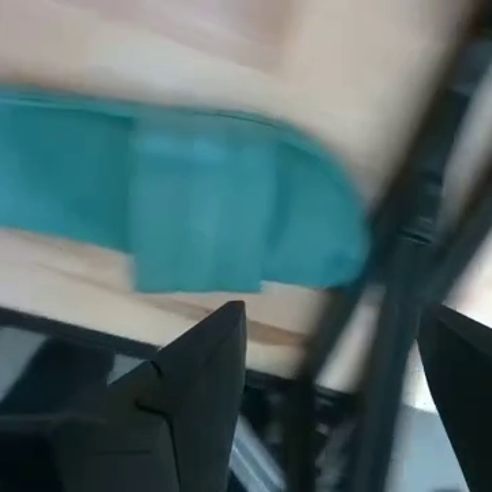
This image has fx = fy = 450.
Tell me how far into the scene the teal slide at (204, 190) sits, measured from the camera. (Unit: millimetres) 224 millimetres
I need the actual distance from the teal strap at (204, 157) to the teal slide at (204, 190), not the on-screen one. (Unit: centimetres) 1.6 centimetres
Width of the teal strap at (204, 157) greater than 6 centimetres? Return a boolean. True
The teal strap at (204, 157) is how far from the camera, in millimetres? 220 millimetres
